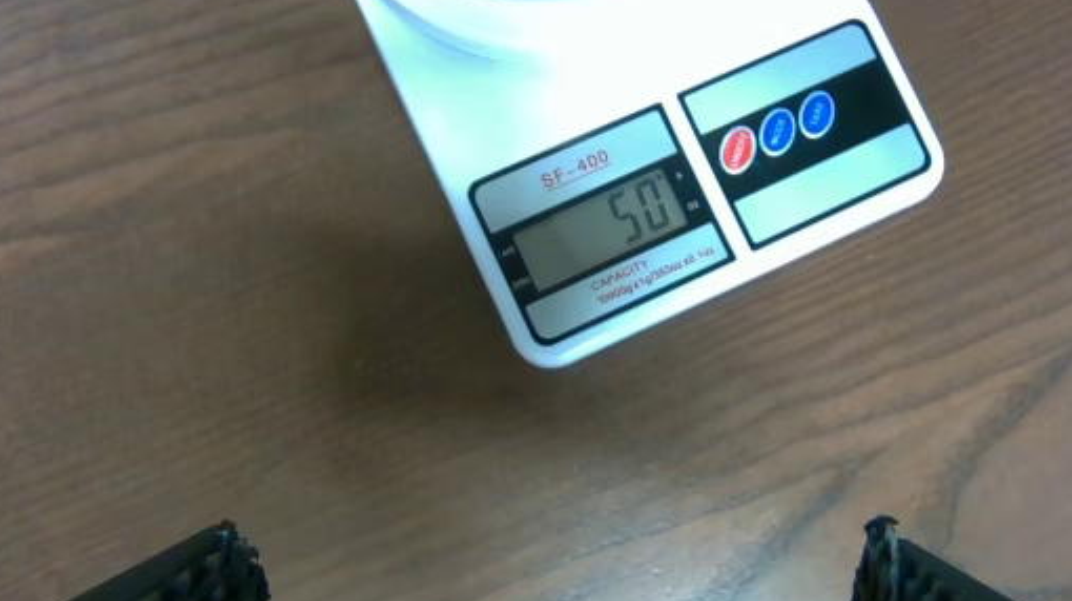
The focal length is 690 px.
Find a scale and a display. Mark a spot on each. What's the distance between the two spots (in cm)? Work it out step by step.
Scale: at (667, 114), depth ~ 21.6 cm
Display: at (629, 217), depth ~ 21.2 cm
Gap in the image plane ~ 3.5 cm
Depth gap = 21.6 - 21.2 = 0.4 cm
Total distance = sqrt(gap in the image plane**2 + depth gap**2) = sqrt(3.5**2 + 0.4**2) = 3.5 cm
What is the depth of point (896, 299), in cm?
22.5
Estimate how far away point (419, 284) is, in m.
0.23
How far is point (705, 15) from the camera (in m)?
0.22
